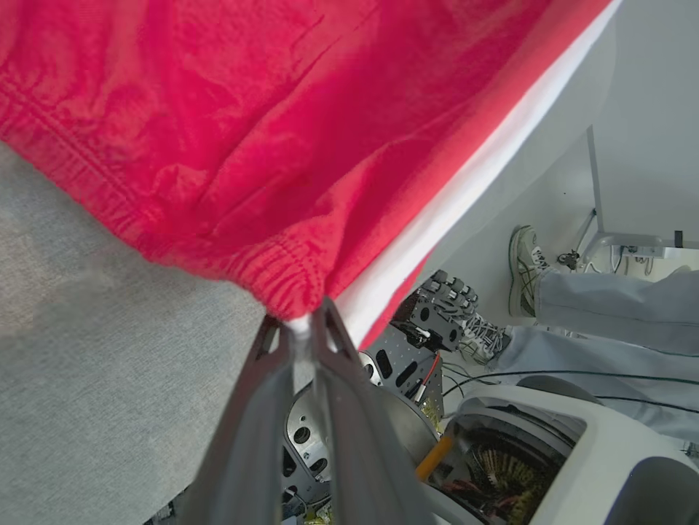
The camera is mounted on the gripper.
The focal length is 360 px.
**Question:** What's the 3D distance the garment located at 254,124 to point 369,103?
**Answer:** 5.9 cm.

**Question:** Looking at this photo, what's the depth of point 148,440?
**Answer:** 18.5 cm.

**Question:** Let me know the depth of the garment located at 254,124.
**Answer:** 17.1 cm.

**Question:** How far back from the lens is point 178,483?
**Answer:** 20.5 cm.

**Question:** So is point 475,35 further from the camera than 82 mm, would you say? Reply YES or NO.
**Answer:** YES.

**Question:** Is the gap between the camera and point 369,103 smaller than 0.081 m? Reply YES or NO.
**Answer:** NO.

